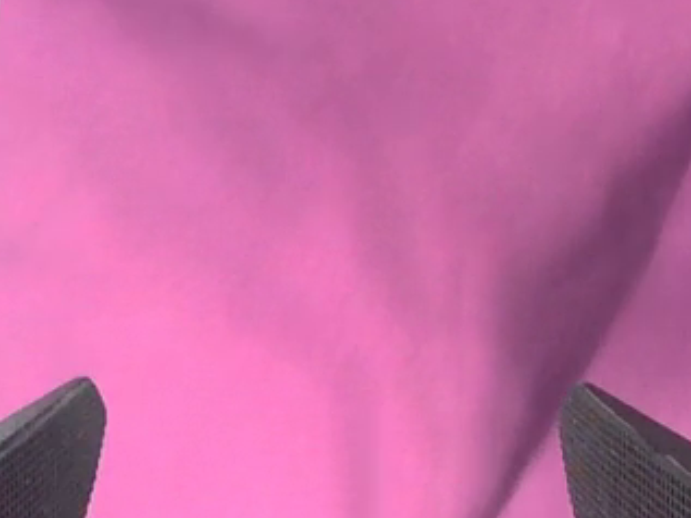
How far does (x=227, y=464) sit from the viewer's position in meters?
0.28

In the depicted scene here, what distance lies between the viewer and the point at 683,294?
235mm

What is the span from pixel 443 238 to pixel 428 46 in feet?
0.17

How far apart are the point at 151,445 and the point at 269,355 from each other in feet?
0.18

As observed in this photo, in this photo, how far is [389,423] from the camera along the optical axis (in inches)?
10.43

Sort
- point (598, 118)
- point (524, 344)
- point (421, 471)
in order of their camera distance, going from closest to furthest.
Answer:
point (598, 118) → point (524, 344) → point (421, 471)

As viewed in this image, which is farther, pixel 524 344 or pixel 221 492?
pixel 221 492

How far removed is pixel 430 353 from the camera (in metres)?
0.25

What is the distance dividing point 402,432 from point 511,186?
0.09m

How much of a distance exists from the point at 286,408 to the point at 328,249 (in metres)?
0.06

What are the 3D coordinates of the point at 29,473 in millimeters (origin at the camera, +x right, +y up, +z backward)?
(-43, -29, -113)

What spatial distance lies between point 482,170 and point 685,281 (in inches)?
2.52

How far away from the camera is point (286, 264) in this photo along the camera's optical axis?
0.816ft

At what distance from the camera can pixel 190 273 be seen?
0.25m

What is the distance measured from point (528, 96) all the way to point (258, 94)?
0.234ft

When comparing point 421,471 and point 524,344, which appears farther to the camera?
point 421,471

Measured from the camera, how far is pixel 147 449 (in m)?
0.28

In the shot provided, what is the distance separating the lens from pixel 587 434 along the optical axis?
13.5cm

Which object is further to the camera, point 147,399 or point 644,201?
point 147,399

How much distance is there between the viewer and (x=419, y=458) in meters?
0.27

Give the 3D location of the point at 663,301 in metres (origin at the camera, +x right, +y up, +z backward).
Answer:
(0.088, -0.012, -0.236)

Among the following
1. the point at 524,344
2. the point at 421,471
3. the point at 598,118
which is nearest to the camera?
the point at 598,118

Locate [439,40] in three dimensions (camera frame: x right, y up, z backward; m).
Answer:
(0.024, 0.056, -0.218)
